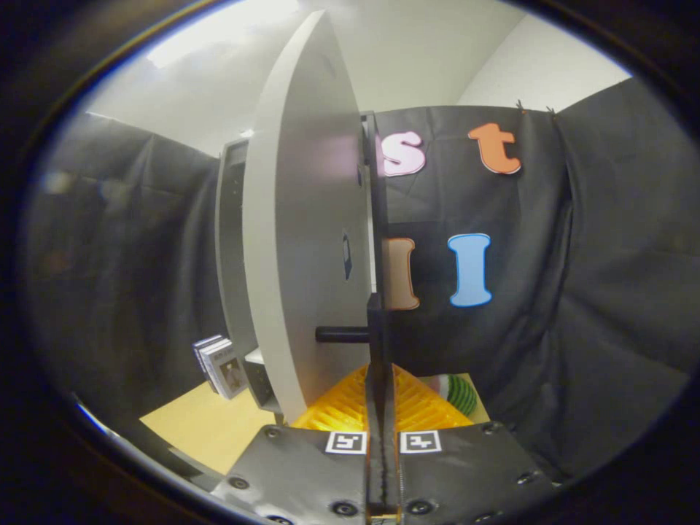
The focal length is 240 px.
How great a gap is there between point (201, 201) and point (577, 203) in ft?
5.274

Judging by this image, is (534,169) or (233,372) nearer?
(233,372)

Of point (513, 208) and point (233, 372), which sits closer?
point (233, 372)

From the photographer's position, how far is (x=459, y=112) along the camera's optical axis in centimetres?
71.0

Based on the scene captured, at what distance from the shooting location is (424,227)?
2.724 ft

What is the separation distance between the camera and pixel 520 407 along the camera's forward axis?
2.423 feet

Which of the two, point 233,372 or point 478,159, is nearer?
point 233,372

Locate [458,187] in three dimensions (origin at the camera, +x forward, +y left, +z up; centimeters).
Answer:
(76.6, -38.3, 32.2)

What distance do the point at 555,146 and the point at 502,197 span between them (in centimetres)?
39.0

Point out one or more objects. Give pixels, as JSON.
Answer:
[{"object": "shoe cabinet door", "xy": [304, 240]}]

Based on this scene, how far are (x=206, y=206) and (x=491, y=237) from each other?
4.115 ft

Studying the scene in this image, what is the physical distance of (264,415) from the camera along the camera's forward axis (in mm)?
634

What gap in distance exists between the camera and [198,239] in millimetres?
949

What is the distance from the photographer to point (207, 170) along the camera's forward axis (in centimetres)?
98.2

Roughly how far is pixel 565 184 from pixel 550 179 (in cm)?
7.3

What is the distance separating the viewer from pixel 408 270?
0.873m

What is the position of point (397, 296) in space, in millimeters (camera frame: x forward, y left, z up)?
(900, -182, -150)

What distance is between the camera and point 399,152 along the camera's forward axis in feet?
2.718
